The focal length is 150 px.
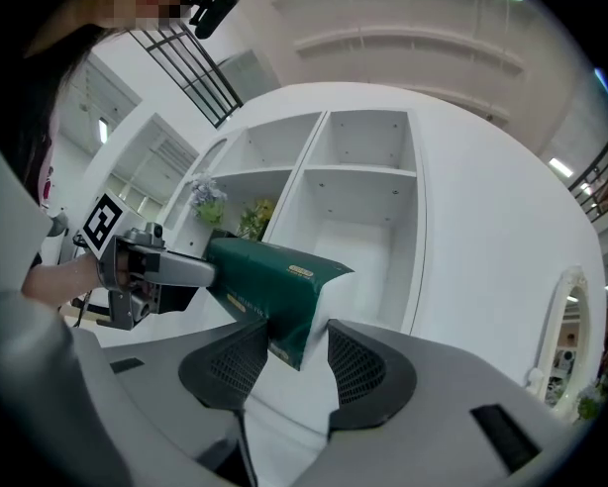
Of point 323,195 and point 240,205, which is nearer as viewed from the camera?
point 323,195

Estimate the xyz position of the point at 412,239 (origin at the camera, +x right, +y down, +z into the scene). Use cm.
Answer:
(20.0, -0.8, 24.2)

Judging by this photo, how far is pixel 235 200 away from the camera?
63.1 cm

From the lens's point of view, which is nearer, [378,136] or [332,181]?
[332,181]

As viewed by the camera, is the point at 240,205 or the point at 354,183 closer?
the point at 354,183

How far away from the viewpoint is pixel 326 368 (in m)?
0.38

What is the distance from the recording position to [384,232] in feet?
1.54

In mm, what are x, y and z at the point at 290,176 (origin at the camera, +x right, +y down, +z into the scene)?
(-34, -170, 362)

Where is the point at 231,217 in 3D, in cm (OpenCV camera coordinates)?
(-32.1, -11.6, 61.7)

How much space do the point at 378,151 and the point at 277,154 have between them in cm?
49.7

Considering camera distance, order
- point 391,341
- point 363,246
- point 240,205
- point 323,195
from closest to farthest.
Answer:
point 391,341, point 323,195, point 363,246, point 240,205

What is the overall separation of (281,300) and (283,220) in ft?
0.79

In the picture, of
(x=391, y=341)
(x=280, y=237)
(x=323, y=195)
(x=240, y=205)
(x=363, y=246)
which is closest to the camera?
(x=391, y=341)

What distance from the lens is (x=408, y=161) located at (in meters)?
0.33

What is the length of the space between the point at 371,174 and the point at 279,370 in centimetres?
63.8

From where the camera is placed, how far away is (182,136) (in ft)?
4.18

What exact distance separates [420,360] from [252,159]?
0.87 meters

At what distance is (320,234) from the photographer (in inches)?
21.47

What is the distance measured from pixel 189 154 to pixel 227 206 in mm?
1907

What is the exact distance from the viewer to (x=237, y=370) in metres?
0.07

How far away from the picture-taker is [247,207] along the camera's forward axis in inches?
25.67

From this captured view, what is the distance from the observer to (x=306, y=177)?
1.226 feet

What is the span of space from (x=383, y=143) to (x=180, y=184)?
3.195 feet
